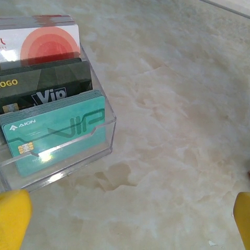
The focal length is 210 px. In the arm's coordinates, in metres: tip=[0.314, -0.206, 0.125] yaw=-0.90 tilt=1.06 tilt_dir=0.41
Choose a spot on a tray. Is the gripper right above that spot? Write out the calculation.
Tray: at (98, 151)
Spot straight below the gripper: (78, 224)
Offset right in the image ~ 0.008 m
Offset up in the image ~ 0.070 m
Image right, in the arm's axes = (cos(yaw), sin(yaw)) = (cos(-0.90), sin(-0.90)) = (0.622, -0.783)
Image up, in the arm's axes = (-sin(yaw), cos(yaw)) = (0.783, 0.622)
Move = offset right * image right + offset up * image up = 0.008 * (0.622, -0.783) + 0.070 * (0.783, 0.622) = (0.060, 0.037) m
Goal = tip + move = (0.314, -0.206) + (0.060, 0.037) = (0.374, -0.169) m
Distance to move = sqrt(0.060**2 + 0.037**2) = 0.070 m
Lined up (within 0.02 m)? 0.070 >= 0.02, so no
